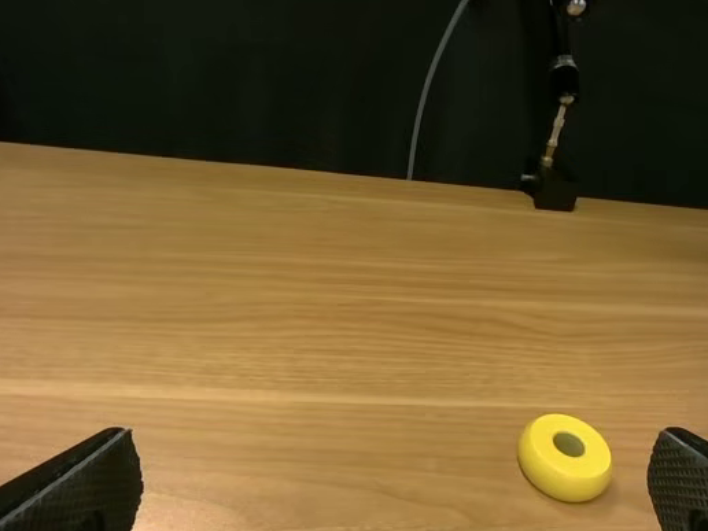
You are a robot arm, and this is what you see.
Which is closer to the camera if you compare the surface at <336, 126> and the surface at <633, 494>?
surface at <633, 494>
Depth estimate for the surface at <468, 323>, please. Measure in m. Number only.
0.39
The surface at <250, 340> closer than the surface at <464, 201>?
yes
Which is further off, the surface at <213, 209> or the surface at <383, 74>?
surface at <383, 74>
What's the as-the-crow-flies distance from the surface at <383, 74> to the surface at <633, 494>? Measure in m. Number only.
0.50
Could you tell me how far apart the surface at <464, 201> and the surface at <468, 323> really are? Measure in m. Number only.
0.23
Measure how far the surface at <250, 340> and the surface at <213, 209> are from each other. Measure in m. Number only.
0.19
